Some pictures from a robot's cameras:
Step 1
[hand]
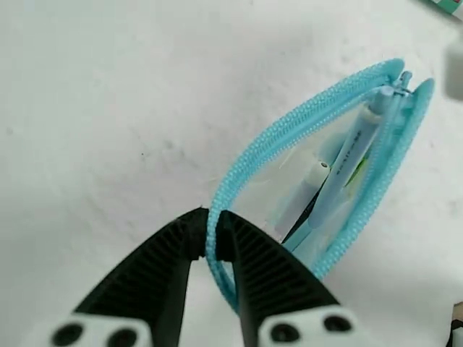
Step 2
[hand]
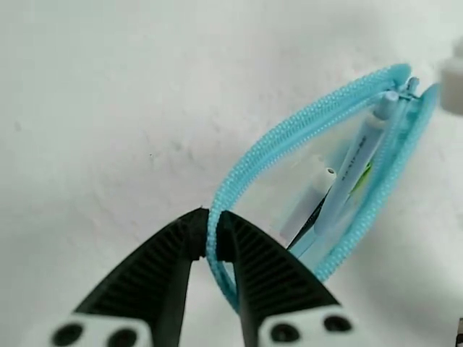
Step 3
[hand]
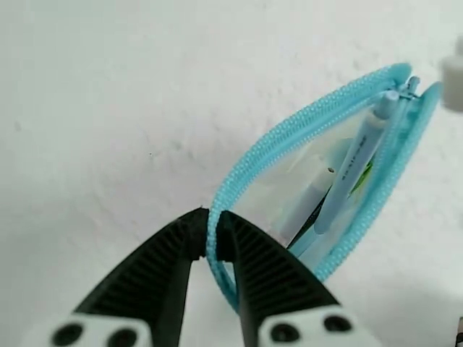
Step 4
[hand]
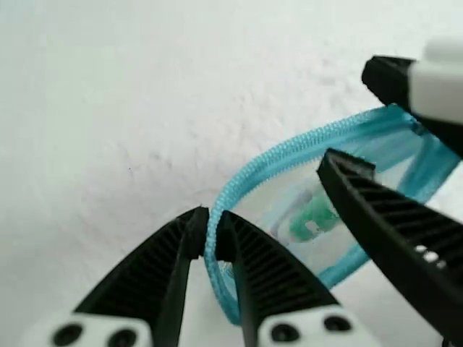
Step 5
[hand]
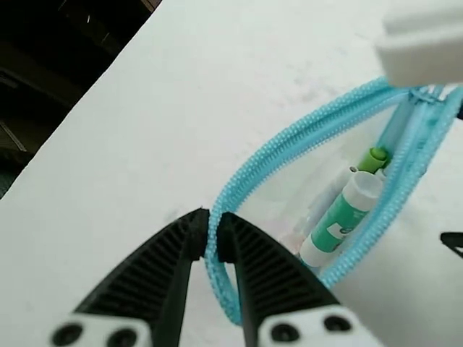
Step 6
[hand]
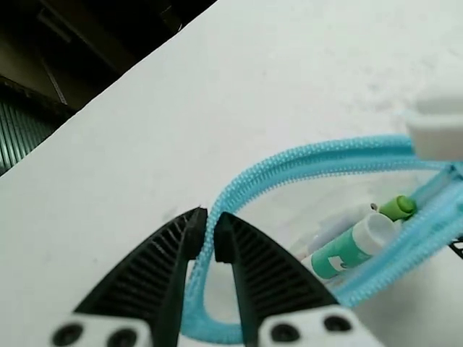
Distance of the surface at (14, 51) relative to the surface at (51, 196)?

50.0 inches

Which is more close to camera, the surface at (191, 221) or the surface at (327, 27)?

The surface at (191, 221)

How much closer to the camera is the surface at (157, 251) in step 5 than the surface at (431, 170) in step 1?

7.6 inches

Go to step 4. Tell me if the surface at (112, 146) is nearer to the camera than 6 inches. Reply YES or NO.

NO

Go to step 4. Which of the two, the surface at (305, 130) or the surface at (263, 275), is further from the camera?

The surface at (305, 130)

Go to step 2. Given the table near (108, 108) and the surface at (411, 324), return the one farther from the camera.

The table near (108, 108)

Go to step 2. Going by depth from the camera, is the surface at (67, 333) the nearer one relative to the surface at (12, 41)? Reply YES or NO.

YES

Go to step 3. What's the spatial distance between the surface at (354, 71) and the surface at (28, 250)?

14.1 inches

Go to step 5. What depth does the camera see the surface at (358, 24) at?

14.3 inches

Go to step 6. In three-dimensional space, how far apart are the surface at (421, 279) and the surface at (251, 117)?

8.7 inches

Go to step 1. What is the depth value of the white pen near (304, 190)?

12.0 inches

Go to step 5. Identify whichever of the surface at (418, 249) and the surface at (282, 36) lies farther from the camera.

The surface at (282, 36)

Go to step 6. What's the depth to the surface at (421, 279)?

10.4 inches

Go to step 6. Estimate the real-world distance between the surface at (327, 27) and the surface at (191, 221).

12.6 inches

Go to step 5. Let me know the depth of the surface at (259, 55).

16.0 inches

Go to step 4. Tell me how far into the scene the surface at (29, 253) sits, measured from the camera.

12.5 inches

